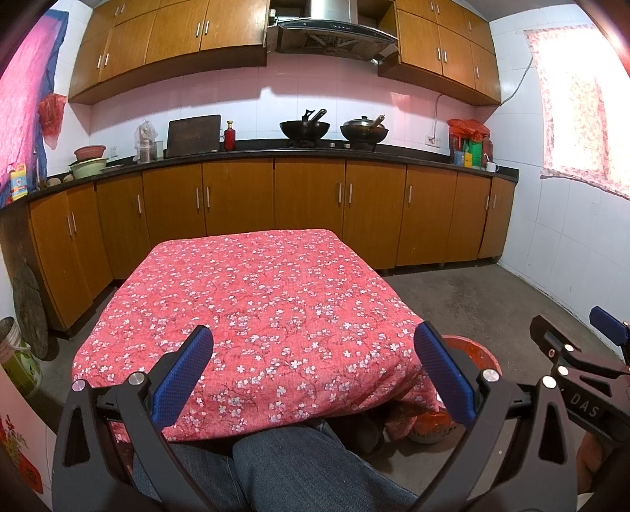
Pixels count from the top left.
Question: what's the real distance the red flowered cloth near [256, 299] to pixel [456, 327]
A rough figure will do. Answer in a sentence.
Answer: A straight line from the red flowered cloth near [256, 299] to pixel [456, 327] would be 107 centimetres long.

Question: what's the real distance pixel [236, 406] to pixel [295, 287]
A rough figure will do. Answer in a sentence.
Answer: A straight line from pixel [236, 406] to pixel [295, 287] would be 25 centimetres long.

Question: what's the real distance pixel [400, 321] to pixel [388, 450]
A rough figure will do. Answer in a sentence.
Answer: A straight line from pixel [400, 321] to pixel [388, 450] would be 52 centimetres long.

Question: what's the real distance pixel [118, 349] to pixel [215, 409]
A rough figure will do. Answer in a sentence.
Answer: A straight line from pixel [118, 349] to pixel [215, 409] would be 17 centimetres long.

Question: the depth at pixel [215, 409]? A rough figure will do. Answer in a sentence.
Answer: The camera depth at pixel [215, 409] is 22 centimetres.

